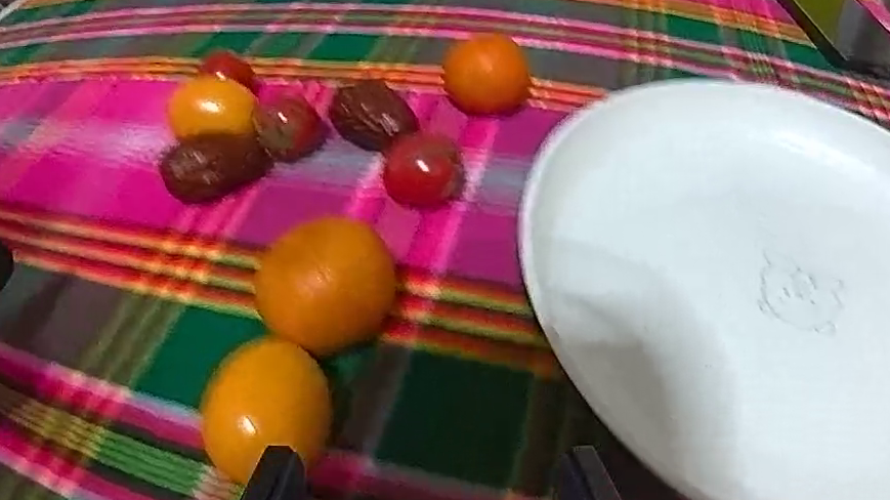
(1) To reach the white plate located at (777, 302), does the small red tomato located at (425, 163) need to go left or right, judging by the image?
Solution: right
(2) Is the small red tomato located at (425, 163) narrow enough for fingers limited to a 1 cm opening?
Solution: no
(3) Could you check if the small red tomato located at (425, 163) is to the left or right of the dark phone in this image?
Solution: left
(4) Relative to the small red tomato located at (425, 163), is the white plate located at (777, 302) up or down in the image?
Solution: down
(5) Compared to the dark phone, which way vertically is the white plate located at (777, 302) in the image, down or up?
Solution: down
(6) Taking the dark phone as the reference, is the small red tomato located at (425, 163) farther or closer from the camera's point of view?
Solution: closer
